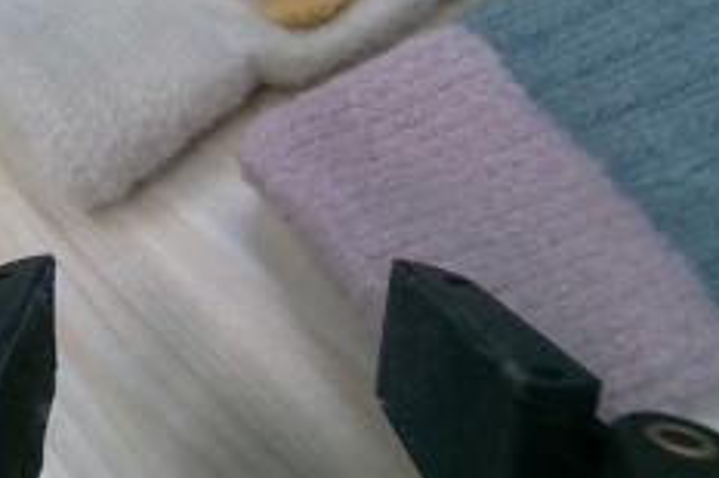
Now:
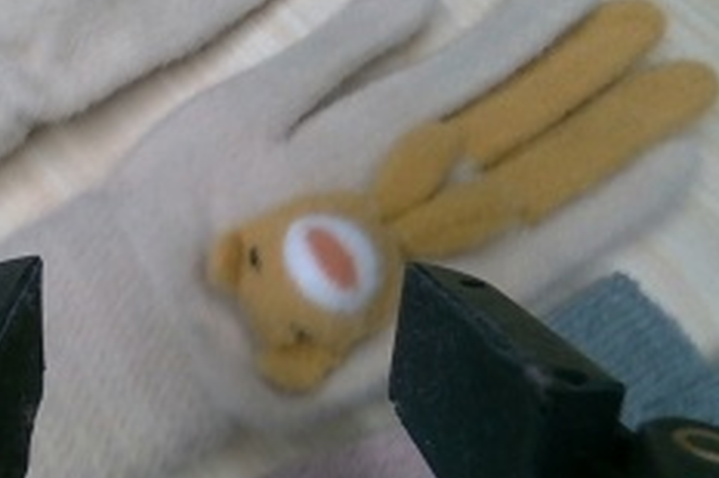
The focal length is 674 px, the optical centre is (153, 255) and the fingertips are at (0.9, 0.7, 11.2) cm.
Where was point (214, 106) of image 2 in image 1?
out of view
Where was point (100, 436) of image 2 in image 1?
[109, 95]
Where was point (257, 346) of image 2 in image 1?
[265, 0]
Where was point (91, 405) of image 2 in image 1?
[96, 74]
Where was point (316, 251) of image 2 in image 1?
out of view
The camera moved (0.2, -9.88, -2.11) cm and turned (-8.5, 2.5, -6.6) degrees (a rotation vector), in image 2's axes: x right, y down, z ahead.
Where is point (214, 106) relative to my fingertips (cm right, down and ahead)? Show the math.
Same point in image 1: out of view, so can't triangulate
Estimated depth ≈ 19.0 cm
Right of the camera = (x - centre x) · depth / focal length = (214 - 153) · 19.0 / 674 = 1.7 cm
Down from the camera = (y - centre y) · depth / focal length = (106 - 255) · 19.0 / 674 = -4.2 cm
Offset = (right, down, depth) - fingertips = (1.7, -4.2, 19.0) - (0.9, 0.7, 11.2) = (0.8, -4.9, 7.8) cm
Is that point where the fingertips would close? no
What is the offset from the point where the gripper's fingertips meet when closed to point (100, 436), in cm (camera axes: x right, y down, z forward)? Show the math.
Same point in image 1: (109, 95)
Lens distortion: small
Corrected for the turn = (109, 95) rotated by (8.5, -2.5, 6.6) degrees = (102, -22)
Parallax in y = -22 - 436 = -458 px
Pixels from centre = -22 - 255 = -277 px
Depth = (focal length · move down - pixels from centre · move ahead) / parallax = (674 · (-9.88) - (-277) · (-2.11)) / (-458) = (-6659.12 - 584.47) / (-458) = -7243.59 / (-458) = 15.8 cm
Right of the camera = (x - centre x) · depth / focal length = (100 - 153) · 15.8 / 674 = -1.2 cm
Down from the camera = (y - centre y) · depth / focal length = (436 - 255) · 15.8 / 674 = 4.2 cm
Offset = (right, down, depth) - fingertips = (-1.2, 4.2, 15.8) - (0.9, 0.7, 11.2) = (-2.1, 3.5, 4.6) cm
Is that point where the fingertips would close? no
